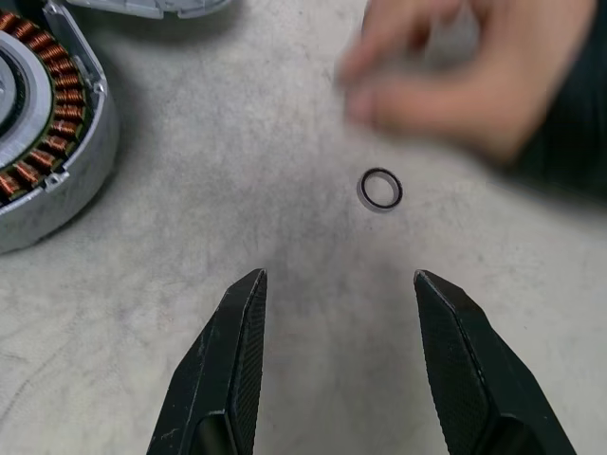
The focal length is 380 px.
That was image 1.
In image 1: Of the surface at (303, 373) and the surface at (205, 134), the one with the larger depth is the surface at (205, 134).
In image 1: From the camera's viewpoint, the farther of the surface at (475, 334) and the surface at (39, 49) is the surface at (39, 49).
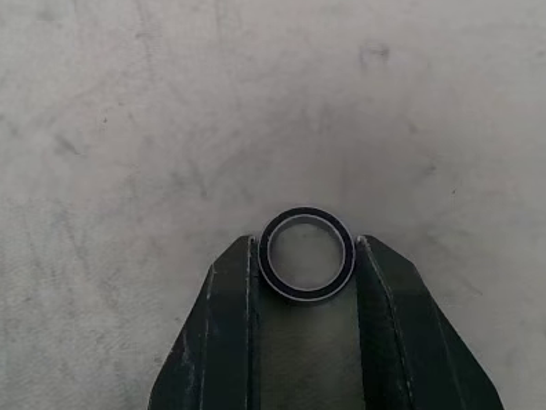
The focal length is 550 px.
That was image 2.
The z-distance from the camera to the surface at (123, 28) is 12.6 cm.
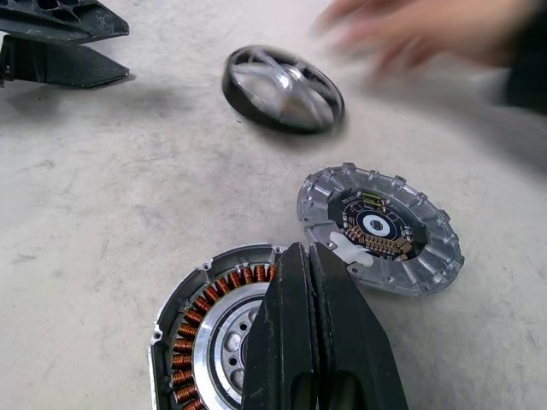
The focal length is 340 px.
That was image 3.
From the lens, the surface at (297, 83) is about 20.8 cm away.
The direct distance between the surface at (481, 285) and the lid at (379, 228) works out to 5.9 cm.
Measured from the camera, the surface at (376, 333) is 6.7 cm away.
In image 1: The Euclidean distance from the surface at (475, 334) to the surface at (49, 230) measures 12.6 cm.
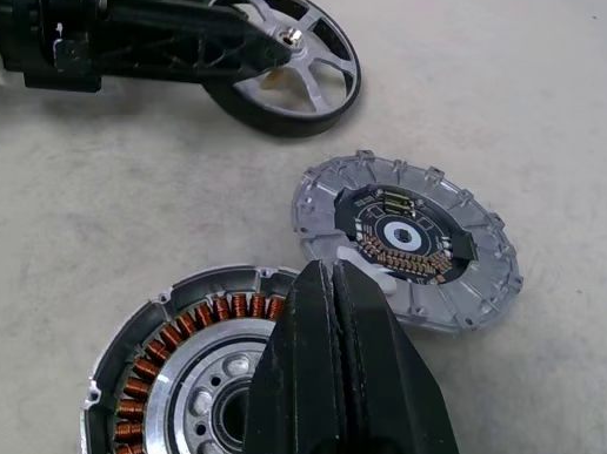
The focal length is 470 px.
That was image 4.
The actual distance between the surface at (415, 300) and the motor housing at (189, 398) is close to 7.1 cm.
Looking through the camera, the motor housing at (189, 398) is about 11.1 cm away.
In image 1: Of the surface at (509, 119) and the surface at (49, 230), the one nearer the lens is the surface at (49, 230).
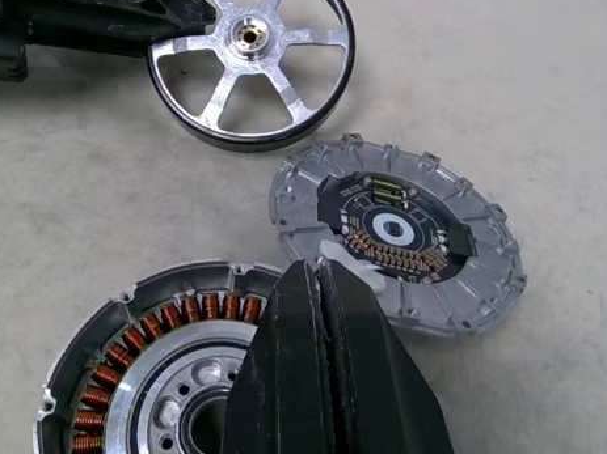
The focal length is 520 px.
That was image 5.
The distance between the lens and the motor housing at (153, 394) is 11.7 cm.
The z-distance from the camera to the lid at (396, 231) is 16.8 cm.
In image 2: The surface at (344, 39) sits 13.0 cm from the camera.
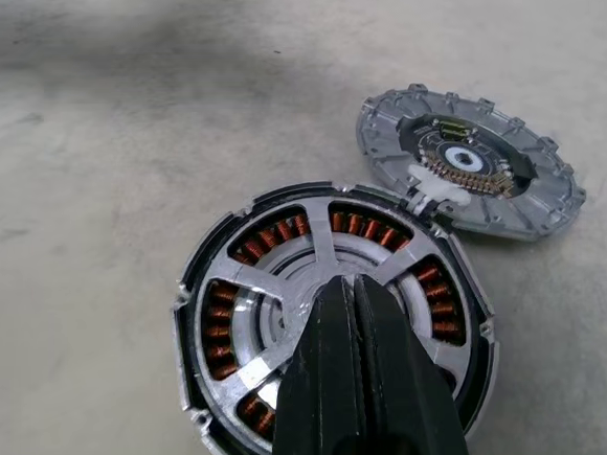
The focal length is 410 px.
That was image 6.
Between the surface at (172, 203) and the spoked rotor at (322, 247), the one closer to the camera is the spoked rotor at (322, 247).
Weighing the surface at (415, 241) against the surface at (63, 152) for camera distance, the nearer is the surface at (415, 241).
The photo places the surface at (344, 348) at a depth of 7.1 cm.
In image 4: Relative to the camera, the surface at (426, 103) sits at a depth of 22.7 cm.
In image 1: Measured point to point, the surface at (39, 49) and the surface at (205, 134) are 5.9 cm apart.
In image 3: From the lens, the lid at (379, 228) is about 16.6 cm away.
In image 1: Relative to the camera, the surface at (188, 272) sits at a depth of 13.3 cm.
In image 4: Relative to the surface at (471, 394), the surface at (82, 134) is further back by 3.2 cm.
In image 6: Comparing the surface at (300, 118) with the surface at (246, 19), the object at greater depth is the surface at (246, 19).
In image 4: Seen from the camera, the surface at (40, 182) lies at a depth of 17.2 cm.
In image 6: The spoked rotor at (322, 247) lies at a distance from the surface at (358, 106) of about 9.3 cm.
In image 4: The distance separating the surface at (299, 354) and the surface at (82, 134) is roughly 15.8 cm.
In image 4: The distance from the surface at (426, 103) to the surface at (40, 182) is 17.5 cm.
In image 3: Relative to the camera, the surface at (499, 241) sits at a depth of 18.3 cm.
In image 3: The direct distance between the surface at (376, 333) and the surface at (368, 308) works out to 0.6 cm.
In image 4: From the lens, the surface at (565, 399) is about 15.8 cm away.
